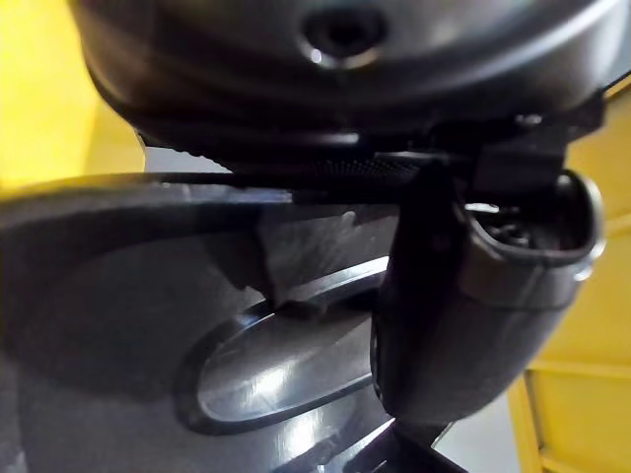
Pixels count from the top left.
pixel [63, 369] depth (from camera)	6.3 centimeters.
pixel [94, 434] depth (from camera)	7.1 centimeters.
3D distance between pixel [160, 134] and pixel [391, 400]	8.7 centimeters.
spatial distance pixel [94, 434] to pixel [388, 318]	7.7 centimeters.
pixel [217, 191] depth from viewpoint	6.2 centimeters.
line length pixel [63, 369] to pixel [217, 191]	5.1 centimeters.
pixel [388, 318] z distance from camera	7.4 centimeters.
more remote of pixel [160, 134] and pixel [391, 400]	Pixel [391, 400].
